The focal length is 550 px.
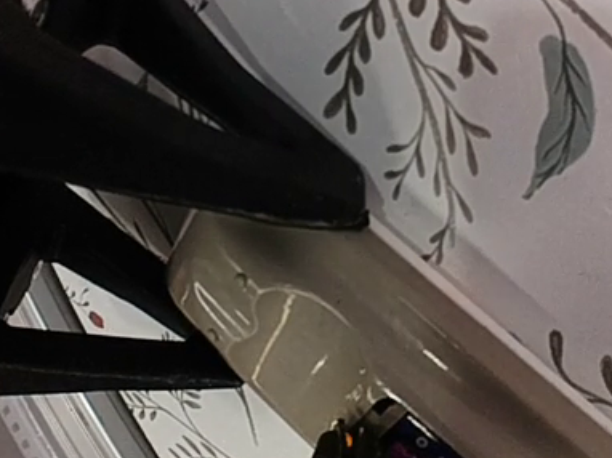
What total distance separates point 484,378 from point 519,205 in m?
0.029

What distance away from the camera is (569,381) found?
3.50 inches

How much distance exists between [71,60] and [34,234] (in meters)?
0.075

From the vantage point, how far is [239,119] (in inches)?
3.71

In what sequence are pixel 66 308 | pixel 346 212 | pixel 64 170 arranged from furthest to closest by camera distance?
pixel 66 308, pixel 346 212, pixel 64 170

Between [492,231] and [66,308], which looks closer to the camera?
[492,231]

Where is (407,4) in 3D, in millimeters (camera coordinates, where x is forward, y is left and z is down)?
(85, -17, -38)

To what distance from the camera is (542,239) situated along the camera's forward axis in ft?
0.278

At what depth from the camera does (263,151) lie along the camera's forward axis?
86mm

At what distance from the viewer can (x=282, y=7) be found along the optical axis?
99 mm

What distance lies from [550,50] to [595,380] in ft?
0.190

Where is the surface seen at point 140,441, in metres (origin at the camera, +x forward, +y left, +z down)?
(0.197, 0.065, 0.083)

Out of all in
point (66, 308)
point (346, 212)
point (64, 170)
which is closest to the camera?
point (64, 170)

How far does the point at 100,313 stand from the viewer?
0.562ft

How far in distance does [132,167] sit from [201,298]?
3.8 centimetres

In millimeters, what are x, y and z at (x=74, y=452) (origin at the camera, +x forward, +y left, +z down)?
(226, 108, 105)

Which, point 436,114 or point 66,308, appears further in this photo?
point 66,308

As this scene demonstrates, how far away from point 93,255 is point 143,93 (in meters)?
0.070

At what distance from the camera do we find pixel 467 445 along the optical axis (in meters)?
0.084

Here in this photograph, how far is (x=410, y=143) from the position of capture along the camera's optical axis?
0.305ft

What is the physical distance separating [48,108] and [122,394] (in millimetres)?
142

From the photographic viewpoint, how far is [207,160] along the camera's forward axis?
77 millimetres

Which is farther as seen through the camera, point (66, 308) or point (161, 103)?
point (66, 308)
